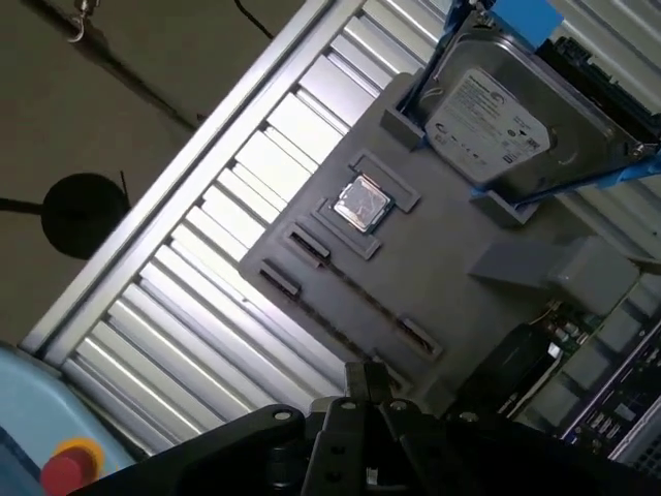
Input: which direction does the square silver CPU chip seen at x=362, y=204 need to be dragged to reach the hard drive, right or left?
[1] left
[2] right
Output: [2] right
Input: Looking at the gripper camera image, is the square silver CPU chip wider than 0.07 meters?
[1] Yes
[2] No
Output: [2] No
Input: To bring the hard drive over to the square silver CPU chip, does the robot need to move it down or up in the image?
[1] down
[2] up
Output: [1] down
